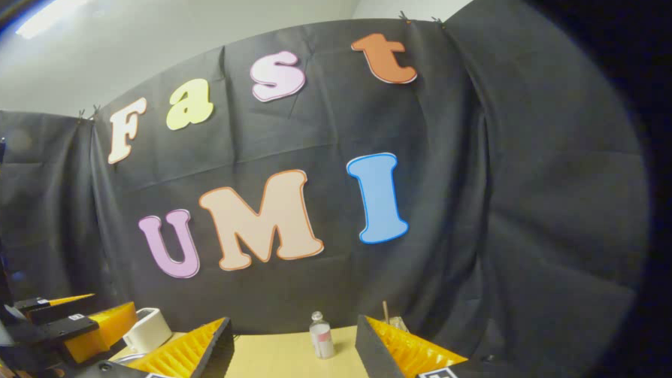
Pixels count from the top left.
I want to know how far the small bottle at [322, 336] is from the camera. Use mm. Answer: Roughly 561 mm from the viewpoint.
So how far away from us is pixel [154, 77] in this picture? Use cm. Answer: Close to 75.4 cm.
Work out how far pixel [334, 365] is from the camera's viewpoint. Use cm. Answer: It's roughly 52.6 cm from the lens.
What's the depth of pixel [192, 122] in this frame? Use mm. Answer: Depth: 747 mm.
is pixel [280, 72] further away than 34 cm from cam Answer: yes
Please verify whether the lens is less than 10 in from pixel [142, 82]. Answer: no
